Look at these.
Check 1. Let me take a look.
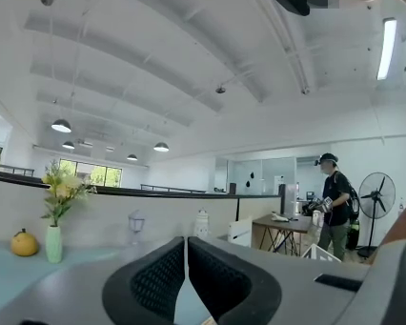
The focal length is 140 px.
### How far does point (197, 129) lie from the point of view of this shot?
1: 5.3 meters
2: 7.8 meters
1

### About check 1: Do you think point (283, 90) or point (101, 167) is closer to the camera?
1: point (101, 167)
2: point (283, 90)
2

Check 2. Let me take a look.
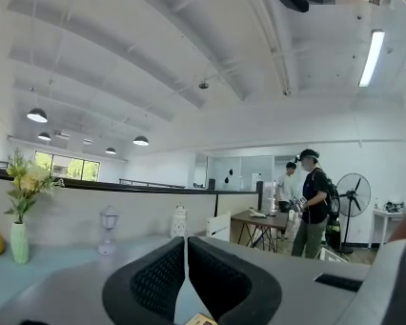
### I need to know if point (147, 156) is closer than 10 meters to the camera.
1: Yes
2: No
1

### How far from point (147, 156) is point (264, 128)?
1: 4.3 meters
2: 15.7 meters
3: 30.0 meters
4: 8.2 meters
1

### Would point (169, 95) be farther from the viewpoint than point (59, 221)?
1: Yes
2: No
1

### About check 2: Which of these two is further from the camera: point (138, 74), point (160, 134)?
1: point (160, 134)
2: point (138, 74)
1

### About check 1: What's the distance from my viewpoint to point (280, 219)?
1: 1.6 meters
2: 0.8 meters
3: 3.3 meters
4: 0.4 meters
1

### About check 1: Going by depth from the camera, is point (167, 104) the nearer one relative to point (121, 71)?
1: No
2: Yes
1

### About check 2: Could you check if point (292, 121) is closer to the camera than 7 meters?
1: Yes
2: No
1

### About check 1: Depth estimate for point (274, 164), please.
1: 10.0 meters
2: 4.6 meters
2

